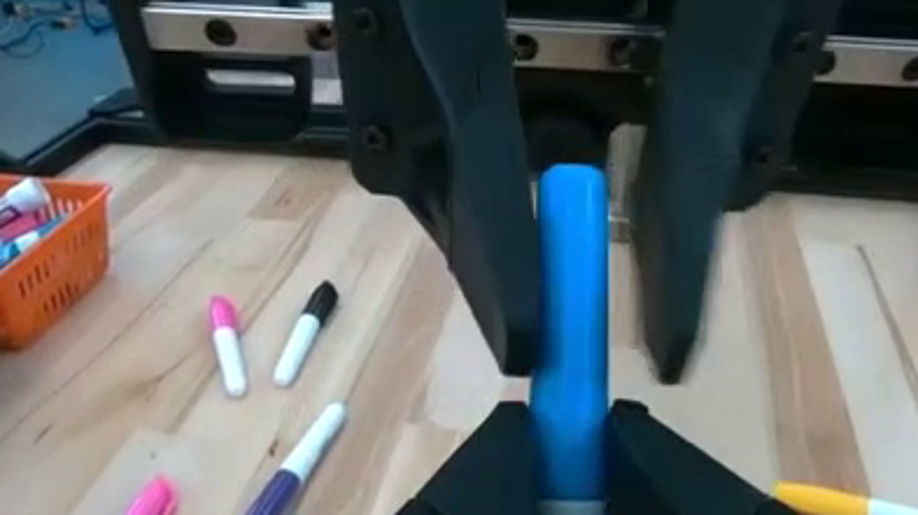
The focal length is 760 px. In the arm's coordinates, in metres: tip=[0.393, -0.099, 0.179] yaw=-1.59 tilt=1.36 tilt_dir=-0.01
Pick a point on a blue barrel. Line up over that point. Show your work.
Blue barrel: pixel (569, 327)
Spot straight below the gripper: (573, 441)
Gap right in the image ≈ -0.001 m
Gap up in the image ≈ 0.005 m
Image right, in the arm's axes = (cos(yaw), sin(yaw)) = (cos(-1.59), sin(-1.59)) = (-0.019, -1.000)
Image up, in the arm's axes = (-sin(yaw), cos(yaw)) = (1.000, -0.019)
Move = gap right × image right + gap up × image up = -0.001 × (-0.019, -1.000) + 0.005 × (1.000, -0.019) = (0.005, 0.001) m
New position = tip + move = (0.393, -0.099) + (0.005, 0.001) = (0.398, -0.098) m
Distance to move = √(0.005² + 0.001²) = 0.005 m
Lined up already (within 0.02 m)? 0.005 < 0.02, so yes
